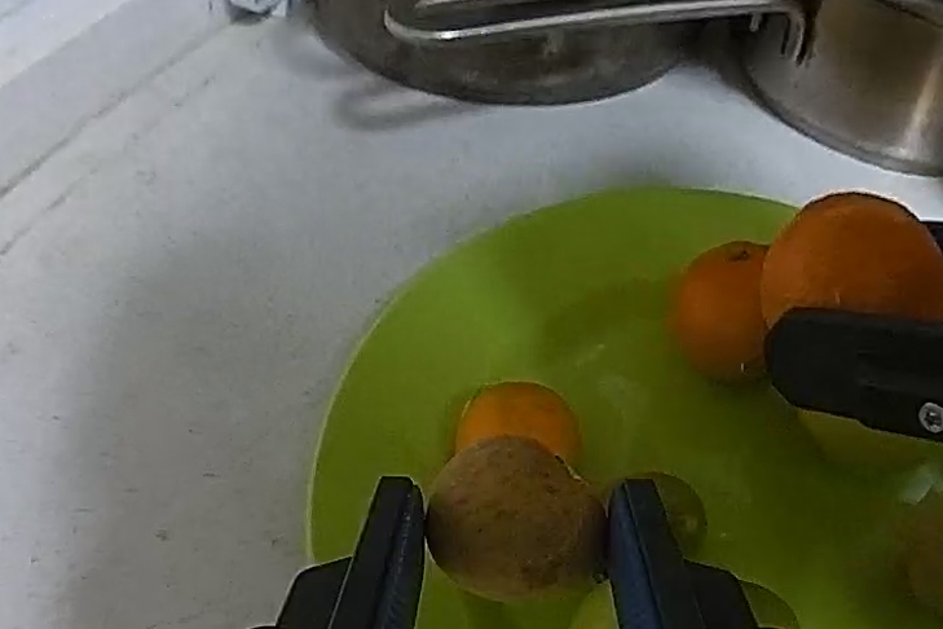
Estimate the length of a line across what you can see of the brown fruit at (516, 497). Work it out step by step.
Physical span ≈ 2.5 cm
Endpoints: (516, 438), (516, 599)
Apparent span = 599 - 438 = 161 px
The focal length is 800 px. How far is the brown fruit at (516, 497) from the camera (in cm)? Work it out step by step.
Distance from the camera = focal length × physical span / apparent span = 800 × 2.5 / 161 = 12.4 cm
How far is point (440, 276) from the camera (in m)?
0.23
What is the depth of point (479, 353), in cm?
22.5
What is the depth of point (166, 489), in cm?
20.2
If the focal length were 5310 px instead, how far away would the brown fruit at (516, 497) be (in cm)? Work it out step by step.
Distance from the camera = focal length × physical span / apparent span = 5310 × 2.5 / 161 = 82.5 cm
